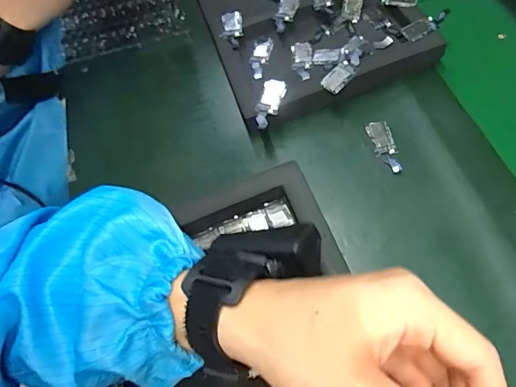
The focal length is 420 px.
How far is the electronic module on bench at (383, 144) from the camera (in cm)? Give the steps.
Edges: (374, 121), (397, 174)
Real span ≈ 5.5 cm
Span in pixels = √((397 - 374)² + (174 - 121)²) = 58 px
Distance = focal length × real span / span in pixels = 420 × 5.5 / 58 = 39.8 cm
